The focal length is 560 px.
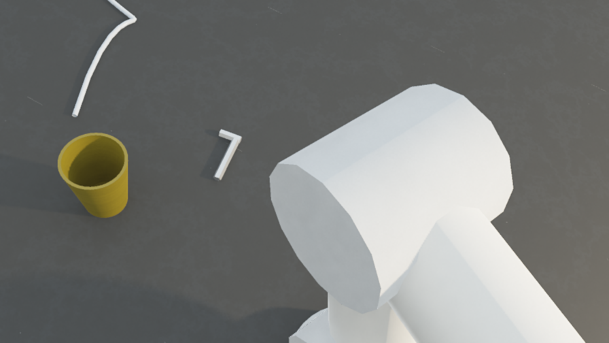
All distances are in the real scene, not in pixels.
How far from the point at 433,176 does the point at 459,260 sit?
4.5 centimetres

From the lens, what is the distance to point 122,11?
0.775m

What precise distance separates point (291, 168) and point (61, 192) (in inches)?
16.70

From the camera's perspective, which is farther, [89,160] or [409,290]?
[89,160]

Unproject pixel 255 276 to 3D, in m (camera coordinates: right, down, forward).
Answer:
(-0.054, 0.115, 0.611)

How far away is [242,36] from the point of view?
0.789 m

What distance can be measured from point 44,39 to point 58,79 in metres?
0.072

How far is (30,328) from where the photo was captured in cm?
55.1

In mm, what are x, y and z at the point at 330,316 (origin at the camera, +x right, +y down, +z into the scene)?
(19, 107, 415)

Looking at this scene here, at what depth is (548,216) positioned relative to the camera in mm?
707

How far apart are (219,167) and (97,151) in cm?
13.9

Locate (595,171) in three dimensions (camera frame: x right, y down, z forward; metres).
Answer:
(0.393, 0.000, 0.757)

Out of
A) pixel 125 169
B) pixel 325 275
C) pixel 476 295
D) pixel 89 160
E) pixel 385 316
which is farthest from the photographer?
pixel 89 160

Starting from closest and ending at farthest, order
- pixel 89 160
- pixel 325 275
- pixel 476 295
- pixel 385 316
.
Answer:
pixel 476 295
pixel 325 275
pixel 385 316
pixel 89 160

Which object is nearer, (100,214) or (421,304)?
(421,304)

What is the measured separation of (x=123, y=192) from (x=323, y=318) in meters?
0.269

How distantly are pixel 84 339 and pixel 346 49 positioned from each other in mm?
507

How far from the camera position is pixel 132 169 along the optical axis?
2.155 feet

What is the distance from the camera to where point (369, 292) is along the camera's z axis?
0.967 feet

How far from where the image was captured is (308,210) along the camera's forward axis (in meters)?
0.308

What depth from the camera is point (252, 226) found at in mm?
641

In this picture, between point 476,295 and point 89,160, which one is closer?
point 476,295

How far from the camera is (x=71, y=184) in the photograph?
0.546m
